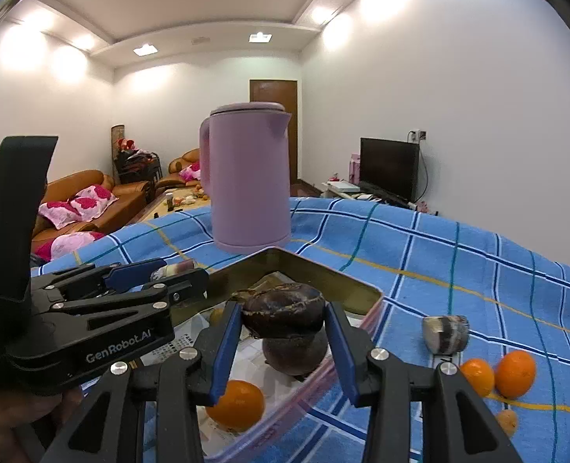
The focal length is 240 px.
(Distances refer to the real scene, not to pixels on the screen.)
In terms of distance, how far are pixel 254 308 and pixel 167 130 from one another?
4.55 meters

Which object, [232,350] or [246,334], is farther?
[246,334]

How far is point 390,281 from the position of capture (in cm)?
29.4

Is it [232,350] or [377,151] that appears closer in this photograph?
[232,350]

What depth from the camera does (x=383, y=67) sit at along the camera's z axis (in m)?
1.75

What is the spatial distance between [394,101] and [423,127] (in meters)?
0.44

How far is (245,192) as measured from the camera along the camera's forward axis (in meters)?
0.34

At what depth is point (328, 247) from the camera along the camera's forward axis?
1.271ft

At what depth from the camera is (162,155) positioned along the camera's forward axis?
3811 mm

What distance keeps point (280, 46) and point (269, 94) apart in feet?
3.38

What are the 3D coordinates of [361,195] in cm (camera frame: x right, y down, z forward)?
(69.0, -32.7, 207.8)

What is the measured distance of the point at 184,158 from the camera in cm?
355.5

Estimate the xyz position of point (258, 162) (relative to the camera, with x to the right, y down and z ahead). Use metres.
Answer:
(-0.038, -0.098, 0.333)

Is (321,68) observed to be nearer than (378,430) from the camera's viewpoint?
No

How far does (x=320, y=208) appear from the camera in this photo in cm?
45.1

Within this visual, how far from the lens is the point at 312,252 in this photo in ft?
1.21

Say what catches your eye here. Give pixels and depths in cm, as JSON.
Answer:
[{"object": "orange", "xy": [236, 407], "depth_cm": 11.5}, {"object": "similar dark fruit", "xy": [295, 354], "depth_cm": 15.2}, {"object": "dark brown wrinkled round fruit", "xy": [283, 309], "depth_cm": 10.3}, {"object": "blue checked tablecloth", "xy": [475, 266], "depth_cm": 27.4}]

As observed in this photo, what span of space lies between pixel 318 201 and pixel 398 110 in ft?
6.08
